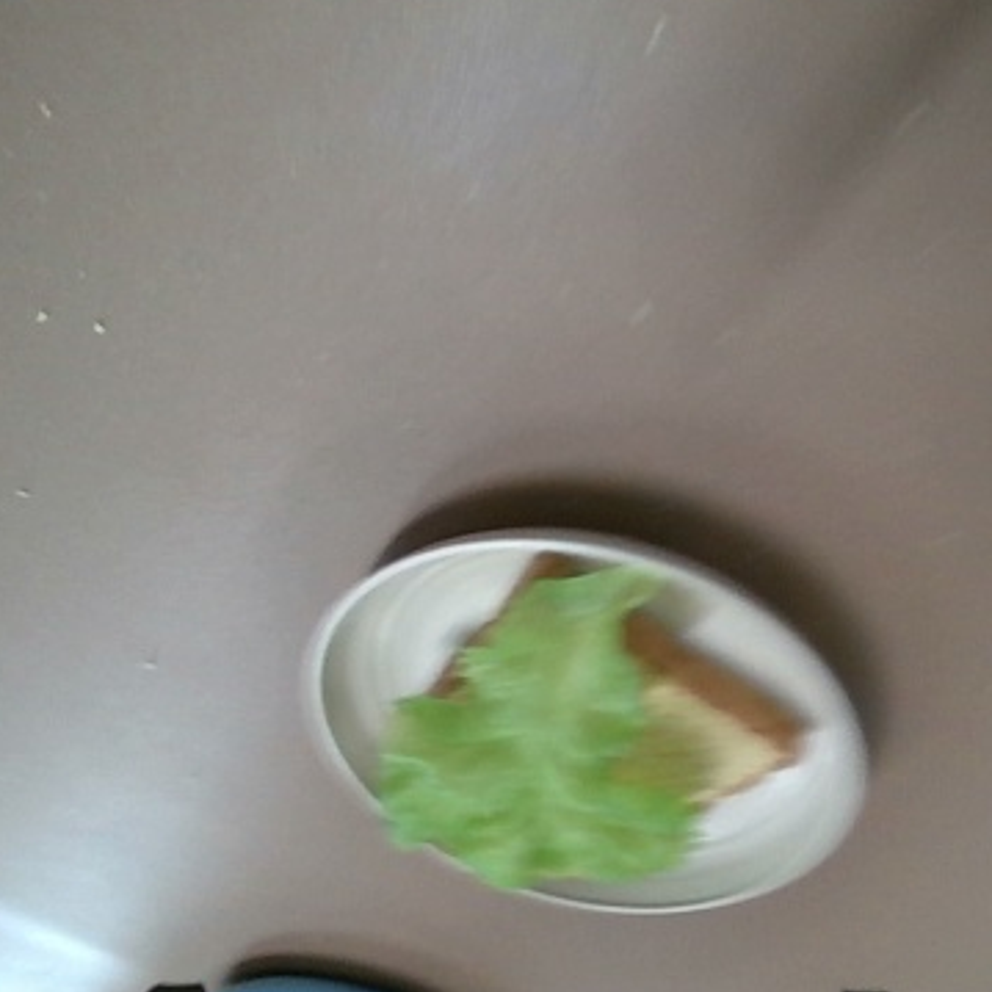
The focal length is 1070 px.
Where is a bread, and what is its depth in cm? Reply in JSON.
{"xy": [744, 733], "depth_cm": 36.3}
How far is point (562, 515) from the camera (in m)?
0.342
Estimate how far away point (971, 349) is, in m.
0.275
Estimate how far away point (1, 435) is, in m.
0.367
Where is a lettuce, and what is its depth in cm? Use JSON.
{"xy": [534, 775], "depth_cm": 36.5}
